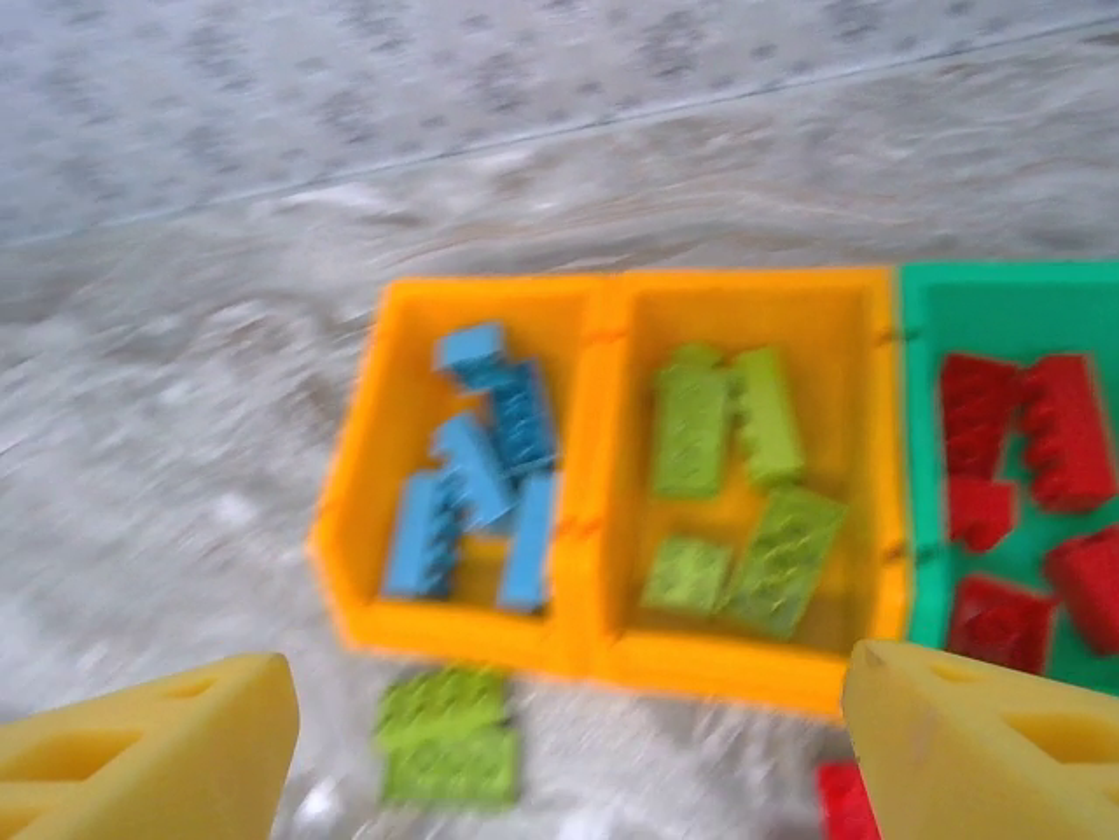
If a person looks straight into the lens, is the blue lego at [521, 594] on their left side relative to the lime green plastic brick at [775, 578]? No.
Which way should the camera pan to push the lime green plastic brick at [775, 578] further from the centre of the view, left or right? Left.
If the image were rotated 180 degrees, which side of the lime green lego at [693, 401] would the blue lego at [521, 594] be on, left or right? Right.
